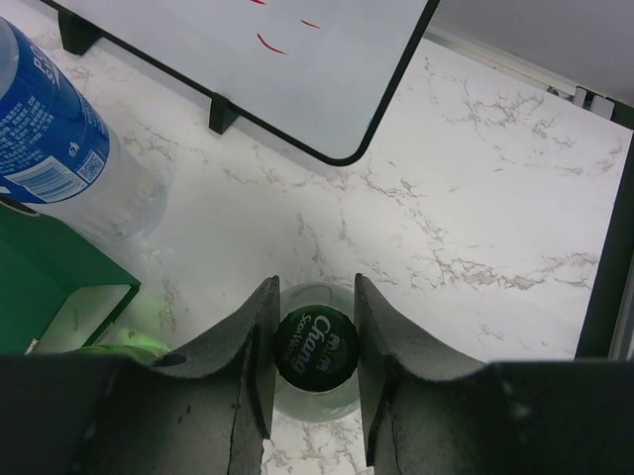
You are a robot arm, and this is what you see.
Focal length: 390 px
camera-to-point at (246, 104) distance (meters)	0.30
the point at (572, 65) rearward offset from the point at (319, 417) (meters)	0.24
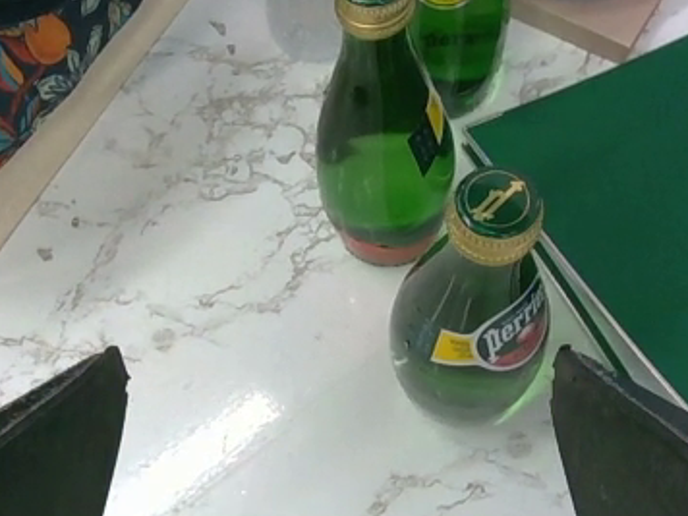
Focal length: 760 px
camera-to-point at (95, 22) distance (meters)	0.45
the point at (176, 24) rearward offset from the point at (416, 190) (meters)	0.16
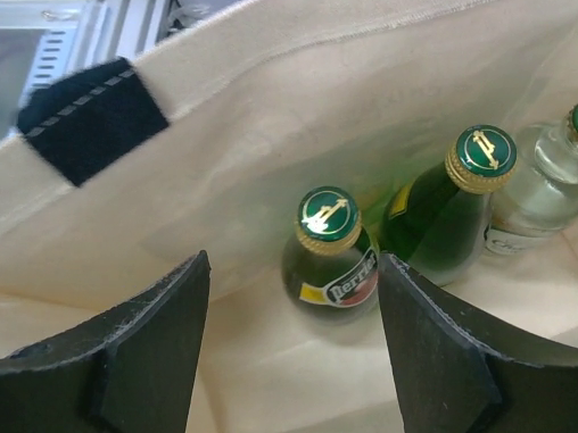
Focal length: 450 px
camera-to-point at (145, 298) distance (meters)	0.11
